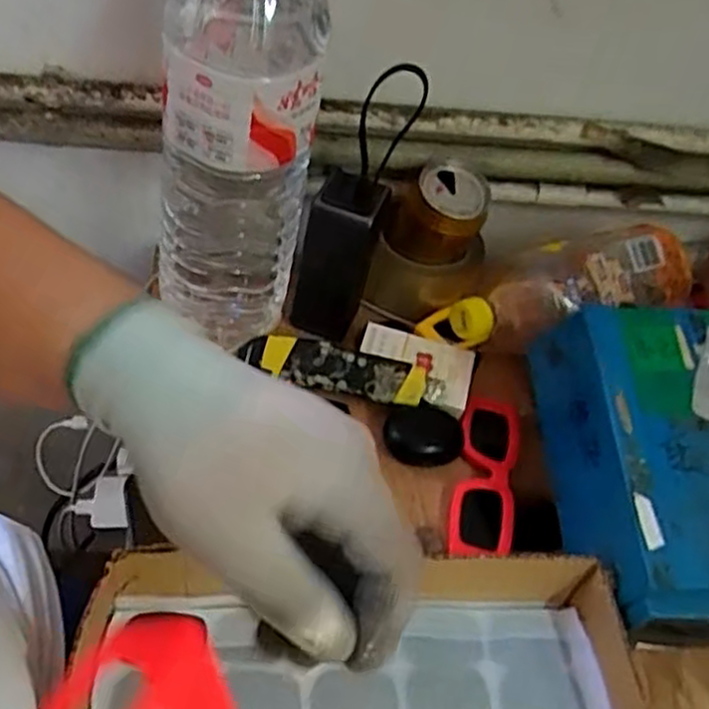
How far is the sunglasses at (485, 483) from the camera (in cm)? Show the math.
Edge pixels: (487, 398), (477, 557)
True size ≈ 11.7 cm
Size in the image = √((487 - 477)² + (557 - 398)²) = 159 px
Focal length ≈ 760 px
Depth = focal length · true size / size in the image = 760 · 11.7 / 159 = 55.9 cm
